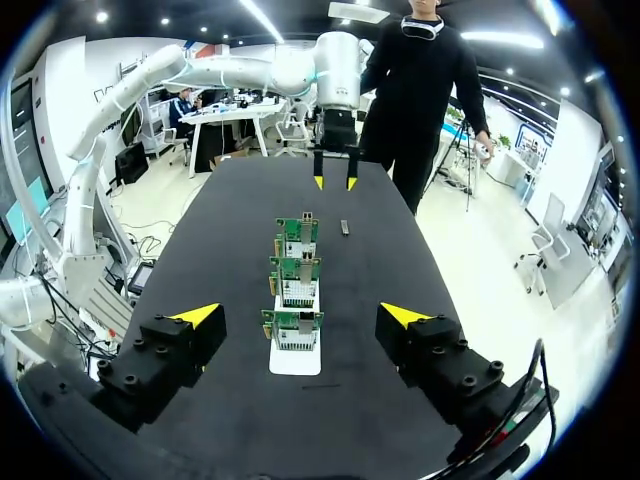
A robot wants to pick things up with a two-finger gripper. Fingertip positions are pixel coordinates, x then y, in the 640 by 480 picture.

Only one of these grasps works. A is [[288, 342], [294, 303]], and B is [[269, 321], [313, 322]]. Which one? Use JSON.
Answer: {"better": "A", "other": "too_narrow"}

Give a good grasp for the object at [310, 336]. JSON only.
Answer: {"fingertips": [[256, 313], [328, 328]]}

